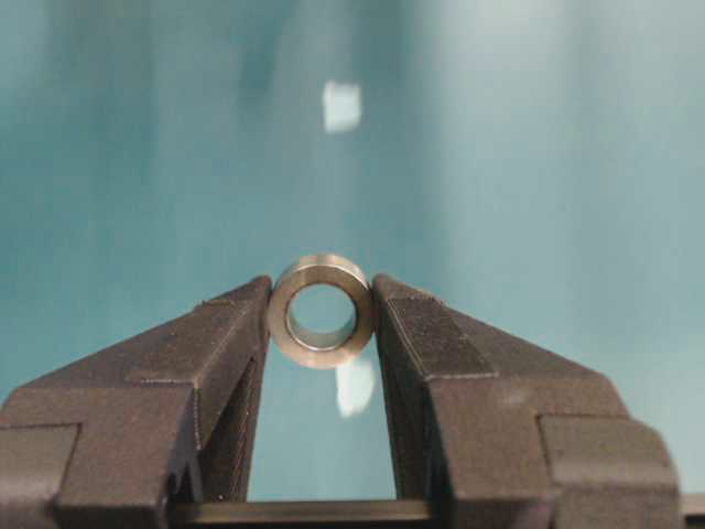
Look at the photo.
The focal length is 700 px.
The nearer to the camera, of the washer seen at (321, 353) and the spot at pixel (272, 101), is the washer seen at (321, 353).
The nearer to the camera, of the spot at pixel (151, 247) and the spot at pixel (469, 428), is the spot at pixel (469, 428).
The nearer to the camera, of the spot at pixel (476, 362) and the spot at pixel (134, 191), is the spot at pixel (476, 362).
